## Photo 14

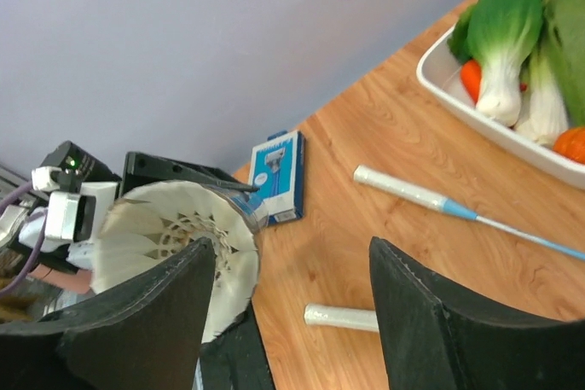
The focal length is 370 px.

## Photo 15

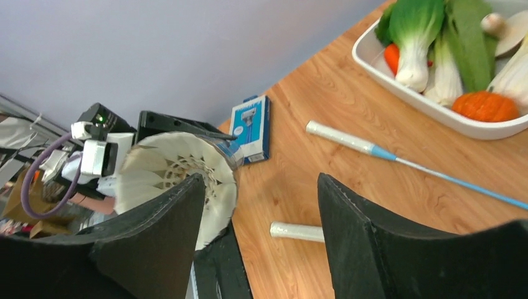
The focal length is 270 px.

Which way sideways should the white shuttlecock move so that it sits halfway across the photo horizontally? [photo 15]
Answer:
right
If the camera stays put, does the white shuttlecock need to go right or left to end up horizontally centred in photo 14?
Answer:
right
